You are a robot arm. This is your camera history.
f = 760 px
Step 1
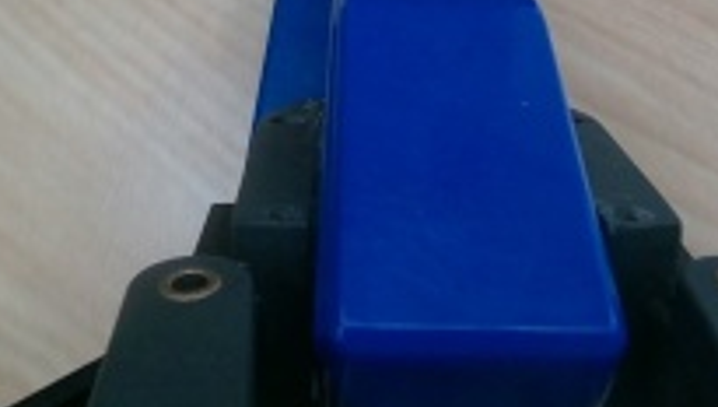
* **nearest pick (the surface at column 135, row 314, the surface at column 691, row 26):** surface at column 135, row 314
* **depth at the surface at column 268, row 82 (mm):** 134
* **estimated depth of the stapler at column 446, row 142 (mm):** 79
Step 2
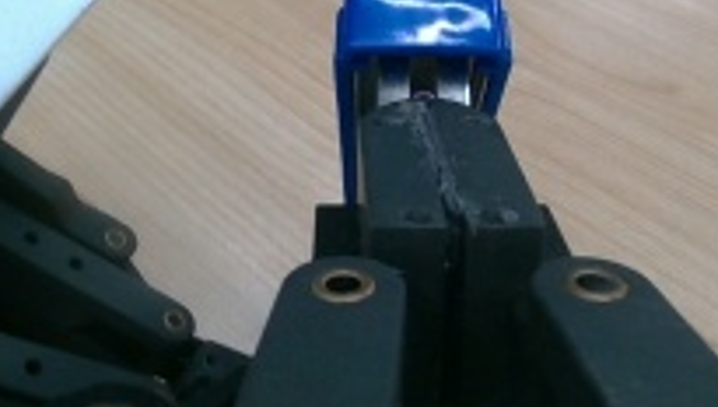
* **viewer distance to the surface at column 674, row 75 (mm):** 301
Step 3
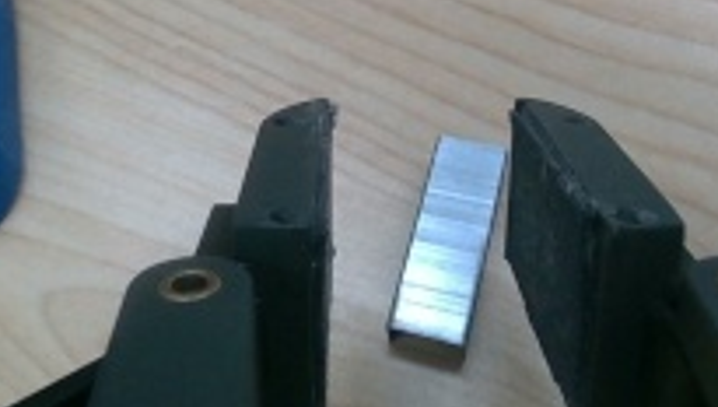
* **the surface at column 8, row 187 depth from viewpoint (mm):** 144
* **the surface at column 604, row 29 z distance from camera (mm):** 153
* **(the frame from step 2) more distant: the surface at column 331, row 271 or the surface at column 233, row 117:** surface at column 233, row 117
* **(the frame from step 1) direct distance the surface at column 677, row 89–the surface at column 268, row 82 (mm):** 85
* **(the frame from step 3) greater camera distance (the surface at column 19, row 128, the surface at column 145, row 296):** surface at column 19, row 128
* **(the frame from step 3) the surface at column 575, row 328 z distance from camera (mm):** 76
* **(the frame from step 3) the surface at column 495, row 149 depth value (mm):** 134
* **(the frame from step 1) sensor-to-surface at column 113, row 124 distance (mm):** 148
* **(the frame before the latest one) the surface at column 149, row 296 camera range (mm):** 162
